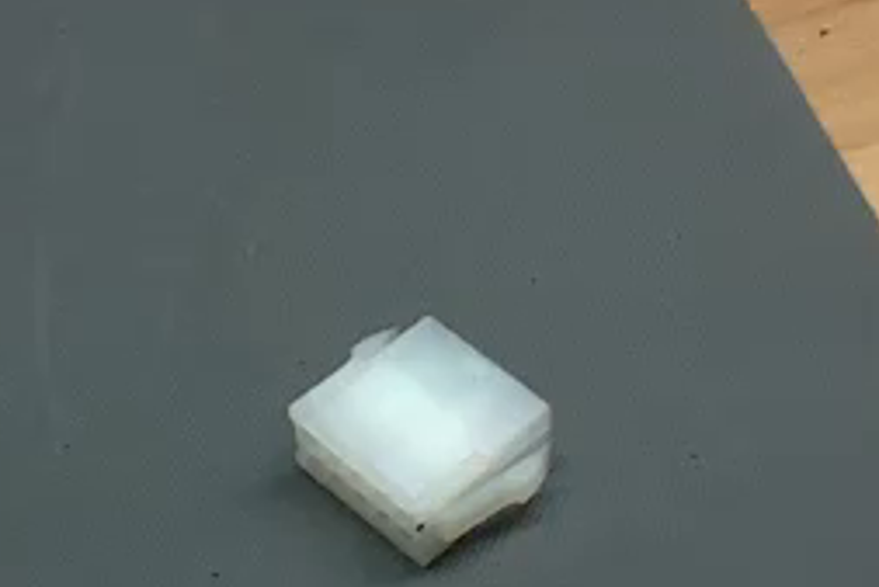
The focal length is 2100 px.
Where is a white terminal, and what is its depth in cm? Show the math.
Pixel: (425, 432)
Edge pixels: (341, 367), (510, 507)
Size in pixels = √((510 - 341)² + (507 - 367)²) = 219 px
True size ≈ 2.8 cm
Depth = focal length · true size / size in pixels = 2100 · 2.8 / 219 = 26.8 cm
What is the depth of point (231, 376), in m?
0.29
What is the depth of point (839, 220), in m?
0.29
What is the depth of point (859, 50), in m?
0.31
